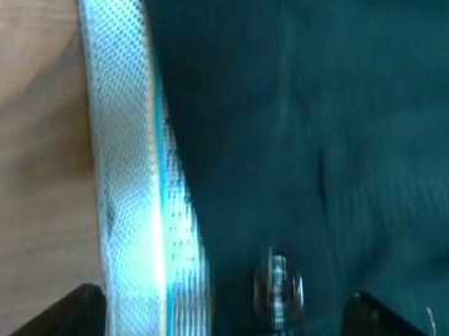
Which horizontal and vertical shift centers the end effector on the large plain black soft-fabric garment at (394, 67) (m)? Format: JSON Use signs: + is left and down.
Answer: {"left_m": -0.058, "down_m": -0.041}
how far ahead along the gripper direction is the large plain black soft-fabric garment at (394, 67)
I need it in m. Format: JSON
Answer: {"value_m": 0.068}
